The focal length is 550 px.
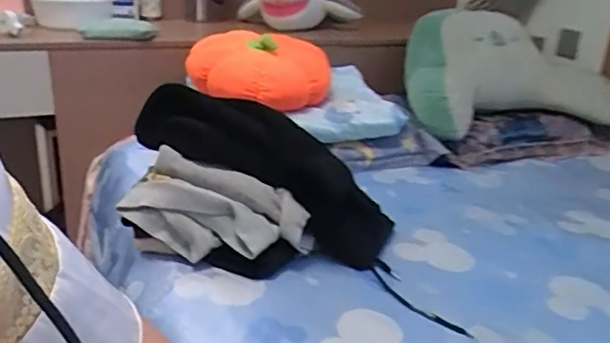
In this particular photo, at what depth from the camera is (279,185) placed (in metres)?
0.88

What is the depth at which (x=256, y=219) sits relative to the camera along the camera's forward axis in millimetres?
858

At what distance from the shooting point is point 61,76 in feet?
4.50

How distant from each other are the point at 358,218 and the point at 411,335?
0.22 metres

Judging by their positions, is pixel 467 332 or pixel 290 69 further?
pixel 290 69

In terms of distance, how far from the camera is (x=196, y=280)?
84.6cm

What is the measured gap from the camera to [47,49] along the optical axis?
1328 mm

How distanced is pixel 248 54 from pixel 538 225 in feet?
2.37

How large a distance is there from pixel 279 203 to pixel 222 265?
133 mm

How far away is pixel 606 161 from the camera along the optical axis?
1451mm

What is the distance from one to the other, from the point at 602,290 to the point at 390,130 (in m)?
0.57

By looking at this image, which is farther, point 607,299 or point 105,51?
point 105,51

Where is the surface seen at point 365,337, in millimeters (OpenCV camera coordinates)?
(80, 220, 742)

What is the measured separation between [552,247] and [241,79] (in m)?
0.70

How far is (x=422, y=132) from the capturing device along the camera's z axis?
1.37m

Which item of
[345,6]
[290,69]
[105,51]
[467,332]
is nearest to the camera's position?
[467,332]

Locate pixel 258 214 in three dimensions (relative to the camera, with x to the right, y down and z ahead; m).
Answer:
(-0.073, 0.067, 0.858)

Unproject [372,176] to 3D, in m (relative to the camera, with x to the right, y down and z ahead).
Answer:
(0.154, 0.011, 1.275)

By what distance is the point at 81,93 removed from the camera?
1.39 m

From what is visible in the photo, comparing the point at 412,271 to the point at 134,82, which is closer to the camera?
the point at 412,271

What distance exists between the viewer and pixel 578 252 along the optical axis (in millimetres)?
1024

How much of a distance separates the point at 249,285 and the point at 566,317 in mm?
474

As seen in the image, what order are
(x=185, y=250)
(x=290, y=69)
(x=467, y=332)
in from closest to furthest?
(x=467, y=332), (x=185, y=250), (x=290, y=69)
